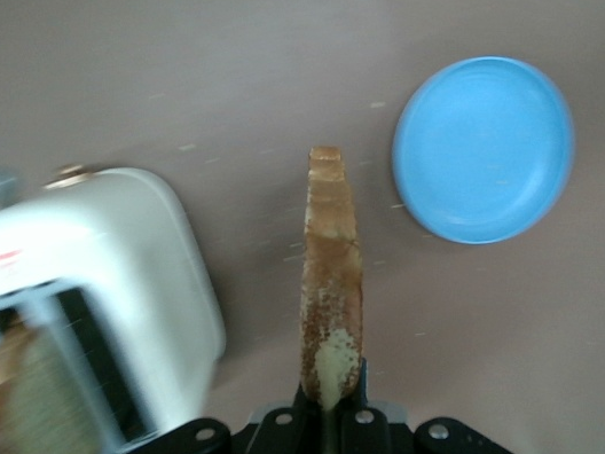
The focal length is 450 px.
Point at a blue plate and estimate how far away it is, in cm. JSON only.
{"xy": [485, 140], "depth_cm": 49.2}
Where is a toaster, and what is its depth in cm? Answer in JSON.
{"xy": [97, 264], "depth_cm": 29.4}
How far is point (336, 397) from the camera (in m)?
0.125
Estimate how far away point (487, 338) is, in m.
0.558
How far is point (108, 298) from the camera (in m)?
0.299
